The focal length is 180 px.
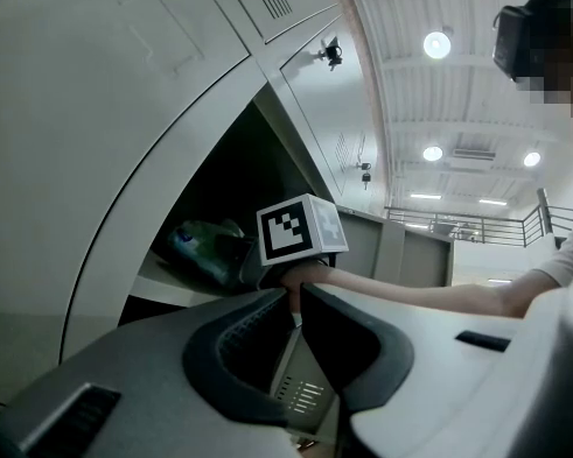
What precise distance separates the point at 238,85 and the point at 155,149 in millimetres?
88

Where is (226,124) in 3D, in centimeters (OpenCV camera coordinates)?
(-4.8, -8.1, 12.0)

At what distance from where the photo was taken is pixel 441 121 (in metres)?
2.781

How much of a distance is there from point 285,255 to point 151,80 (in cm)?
16.9

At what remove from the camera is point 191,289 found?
0.184 m

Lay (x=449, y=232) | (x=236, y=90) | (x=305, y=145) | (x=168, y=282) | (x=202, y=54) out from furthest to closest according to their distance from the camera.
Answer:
(x=449, y=232)
(x=305, y=145)
(x=168, y=282)
(x=236, y=90)
(x=202, y=54)

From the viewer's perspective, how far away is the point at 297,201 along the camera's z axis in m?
0.178

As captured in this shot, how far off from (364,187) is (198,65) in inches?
22.08

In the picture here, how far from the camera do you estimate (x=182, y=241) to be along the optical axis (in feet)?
0.872

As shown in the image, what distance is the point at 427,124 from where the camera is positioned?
119.15 inches

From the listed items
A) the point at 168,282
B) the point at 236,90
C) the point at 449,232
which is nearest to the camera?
the point at 236,90

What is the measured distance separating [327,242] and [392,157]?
18.865ft

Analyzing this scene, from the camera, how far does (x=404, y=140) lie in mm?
3756

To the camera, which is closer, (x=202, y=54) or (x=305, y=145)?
(x=202, y=54)

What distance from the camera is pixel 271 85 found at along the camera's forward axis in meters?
0.144

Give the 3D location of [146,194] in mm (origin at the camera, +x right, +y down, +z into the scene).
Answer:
(-83, -18, 88)

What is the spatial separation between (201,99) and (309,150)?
161mm

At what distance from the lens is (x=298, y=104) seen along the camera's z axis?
18.6cm

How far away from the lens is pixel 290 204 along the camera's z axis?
18.0 centimetres

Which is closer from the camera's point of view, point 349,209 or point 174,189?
point 174,189

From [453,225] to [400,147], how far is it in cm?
294.9

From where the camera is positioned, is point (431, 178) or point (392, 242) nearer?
point (392, 242)

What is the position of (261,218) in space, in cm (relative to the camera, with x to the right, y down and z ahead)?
(-2.7, -1.1, 18.9)
